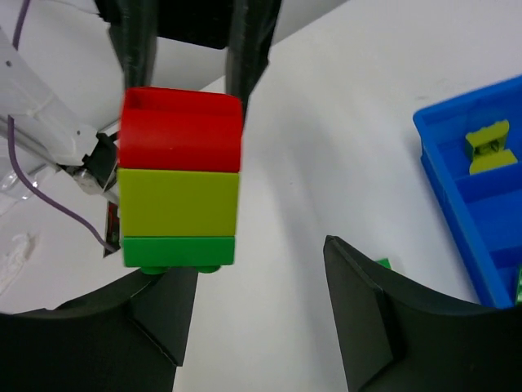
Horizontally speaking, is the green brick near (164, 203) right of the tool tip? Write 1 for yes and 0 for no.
0
